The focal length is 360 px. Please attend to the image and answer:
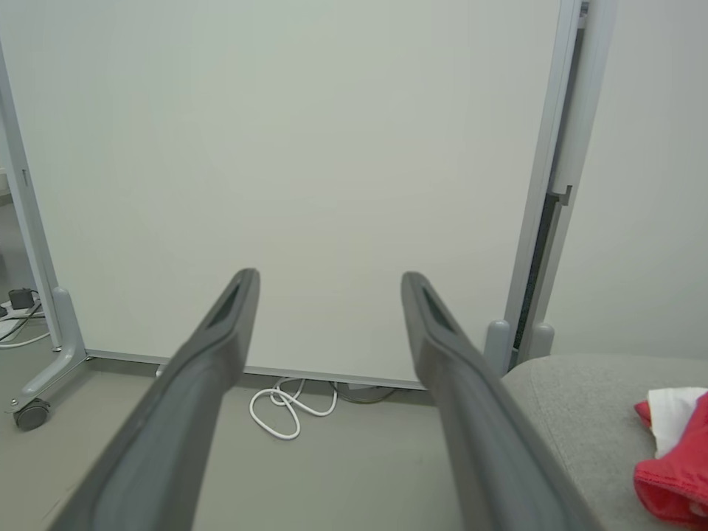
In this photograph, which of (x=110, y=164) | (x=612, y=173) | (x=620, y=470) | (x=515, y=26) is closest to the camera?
(x=620, y=470)

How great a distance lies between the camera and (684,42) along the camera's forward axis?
50.9cm

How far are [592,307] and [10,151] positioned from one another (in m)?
1.161

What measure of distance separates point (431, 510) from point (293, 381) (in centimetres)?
41.4

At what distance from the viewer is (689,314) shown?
2.174 feet

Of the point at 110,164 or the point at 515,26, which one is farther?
the point at 110,164

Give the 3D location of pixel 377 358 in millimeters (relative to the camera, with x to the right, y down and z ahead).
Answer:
(47, 196, 767)

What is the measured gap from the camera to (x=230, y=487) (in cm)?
61.6

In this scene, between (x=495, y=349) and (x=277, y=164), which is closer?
(x=277, y=164)

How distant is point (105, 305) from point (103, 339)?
0.326 feet

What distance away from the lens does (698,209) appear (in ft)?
1.946

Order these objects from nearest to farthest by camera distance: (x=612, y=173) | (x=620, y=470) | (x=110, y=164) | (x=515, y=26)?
(x=620, y=470) → (x=515, y=26) → (x=612, y=173) → (x=110, y=164)

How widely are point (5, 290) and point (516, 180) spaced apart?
1815mm

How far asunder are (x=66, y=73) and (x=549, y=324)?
3.294 feet

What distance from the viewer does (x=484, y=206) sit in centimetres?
63.0

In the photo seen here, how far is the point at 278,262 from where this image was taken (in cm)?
70.3

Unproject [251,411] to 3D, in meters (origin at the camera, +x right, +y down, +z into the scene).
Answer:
(-0.228, 0.322, 0.780)

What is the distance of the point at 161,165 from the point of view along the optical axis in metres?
0.649

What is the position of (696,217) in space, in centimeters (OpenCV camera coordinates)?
(56.1, -7.9, 59.9)

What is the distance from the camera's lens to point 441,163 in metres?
0.609

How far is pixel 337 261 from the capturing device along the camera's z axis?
2.269 ft

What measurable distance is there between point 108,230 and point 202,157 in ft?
0.896

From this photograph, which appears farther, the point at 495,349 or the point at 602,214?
the point at 495,349
